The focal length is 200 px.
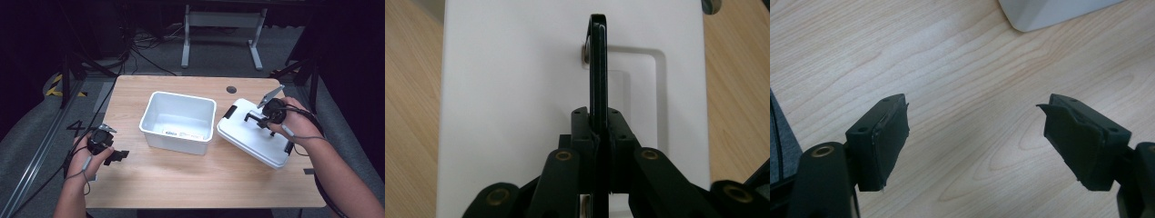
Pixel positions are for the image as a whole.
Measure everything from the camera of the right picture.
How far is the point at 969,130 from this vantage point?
0.545ft

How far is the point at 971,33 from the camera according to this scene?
180mm

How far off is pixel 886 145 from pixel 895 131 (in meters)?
0.01

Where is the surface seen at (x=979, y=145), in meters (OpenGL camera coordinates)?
(0.014, -0.030, -0.165)

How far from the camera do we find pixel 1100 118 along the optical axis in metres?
0.08

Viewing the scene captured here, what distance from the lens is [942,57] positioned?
17.5cm

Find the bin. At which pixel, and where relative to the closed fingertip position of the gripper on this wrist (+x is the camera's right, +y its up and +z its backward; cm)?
(1050,11), offset (6.0, 7.9, -4.3)

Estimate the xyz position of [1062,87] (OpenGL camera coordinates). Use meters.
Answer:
(0.091, 0.020, -0.178)

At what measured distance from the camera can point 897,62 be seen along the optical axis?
0.17m

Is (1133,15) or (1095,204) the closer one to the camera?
(1095,204)

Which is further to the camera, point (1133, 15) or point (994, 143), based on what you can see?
point (1133, 15)

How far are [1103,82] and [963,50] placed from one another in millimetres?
133

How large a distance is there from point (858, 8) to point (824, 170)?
0.553ft

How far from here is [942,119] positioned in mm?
166

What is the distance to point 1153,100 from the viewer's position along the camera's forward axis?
0.18m

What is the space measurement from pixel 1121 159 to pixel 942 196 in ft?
0.41

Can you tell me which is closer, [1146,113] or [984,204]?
[984,204]

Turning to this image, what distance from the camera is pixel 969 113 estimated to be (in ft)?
0.55
